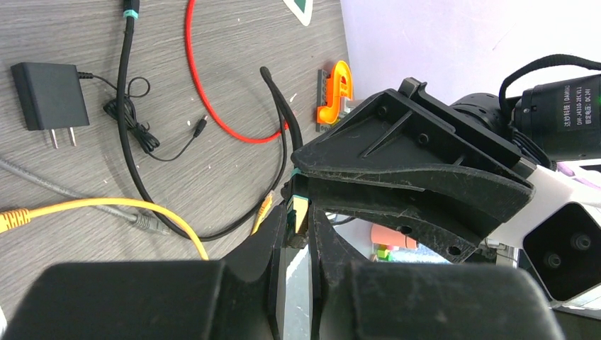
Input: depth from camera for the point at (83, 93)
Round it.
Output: 27 centimeters
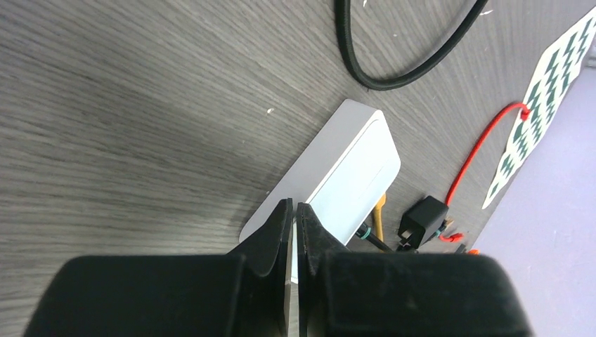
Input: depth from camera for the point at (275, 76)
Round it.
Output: 13 centimeters
